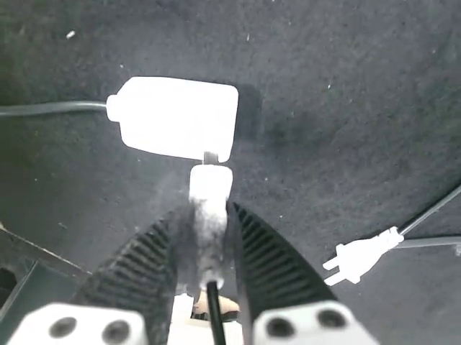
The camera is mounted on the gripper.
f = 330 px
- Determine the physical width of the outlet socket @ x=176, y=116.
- About 3.3 cm.
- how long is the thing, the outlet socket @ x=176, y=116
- About 5.6 cm.
